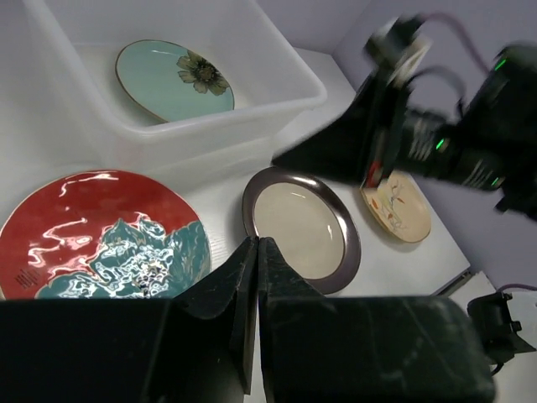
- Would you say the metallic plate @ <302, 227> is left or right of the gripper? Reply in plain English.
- Relative to the end effector, the metallic plate @ <302, 227> falls on the right.
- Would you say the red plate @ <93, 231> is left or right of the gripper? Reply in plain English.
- Relative to the end effector, the red plate @ <93, 231> falls on the left.
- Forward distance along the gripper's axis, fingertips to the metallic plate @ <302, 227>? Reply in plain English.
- Only counting the approach direction, the metallic plate @ <302, 227> is forward of the fingertip plane by 9.0 in.
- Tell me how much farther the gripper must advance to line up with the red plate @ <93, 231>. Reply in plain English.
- The remaining forward travel before the fingers are even with the red plate @ <93, 231> is 5.1 in.
